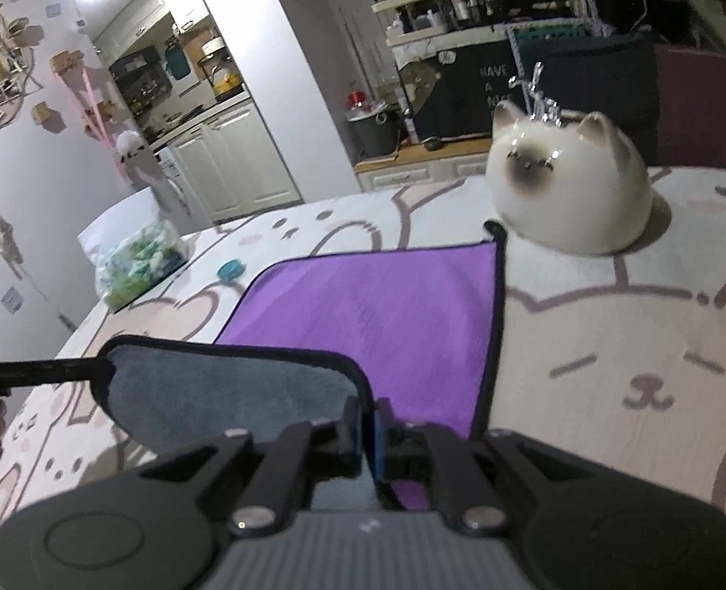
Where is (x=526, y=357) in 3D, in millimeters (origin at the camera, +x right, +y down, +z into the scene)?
(114, 43, 252)

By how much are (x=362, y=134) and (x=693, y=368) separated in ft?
7.03

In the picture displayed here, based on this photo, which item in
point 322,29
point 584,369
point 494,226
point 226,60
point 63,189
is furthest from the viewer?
point 226,60

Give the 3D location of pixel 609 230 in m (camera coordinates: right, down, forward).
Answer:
(0.206, -0.057, 0.275)

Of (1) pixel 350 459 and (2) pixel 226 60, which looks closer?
(1) pixel 350 459

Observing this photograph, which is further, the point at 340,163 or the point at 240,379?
the point at 340,163

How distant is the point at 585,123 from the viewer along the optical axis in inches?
10.03

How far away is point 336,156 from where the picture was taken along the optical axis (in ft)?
7.08

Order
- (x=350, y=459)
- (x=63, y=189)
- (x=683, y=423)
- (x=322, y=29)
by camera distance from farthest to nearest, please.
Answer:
(x=322, y=29) > (x=63, y=189) > (x=683, y=423) > (x=350, y=459)

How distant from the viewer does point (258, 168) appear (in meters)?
2.42

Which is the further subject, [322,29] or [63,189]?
[322,29]

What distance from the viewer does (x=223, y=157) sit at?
242.0 cm

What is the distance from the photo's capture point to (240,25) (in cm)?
169.4

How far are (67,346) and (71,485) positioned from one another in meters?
0.40

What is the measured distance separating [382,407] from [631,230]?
0.29 metres

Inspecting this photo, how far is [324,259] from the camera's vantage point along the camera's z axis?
0.44 meters

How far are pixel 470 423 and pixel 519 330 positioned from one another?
3.38 inches

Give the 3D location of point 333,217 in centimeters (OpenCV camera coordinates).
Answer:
(-4.1, -10.8, 52.9)

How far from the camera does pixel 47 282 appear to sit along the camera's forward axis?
80.7cm

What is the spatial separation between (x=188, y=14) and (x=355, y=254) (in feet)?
7.76

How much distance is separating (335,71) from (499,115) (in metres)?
2.02

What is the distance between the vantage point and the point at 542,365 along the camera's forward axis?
9.54 inches

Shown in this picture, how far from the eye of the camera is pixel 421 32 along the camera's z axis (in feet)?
5.22
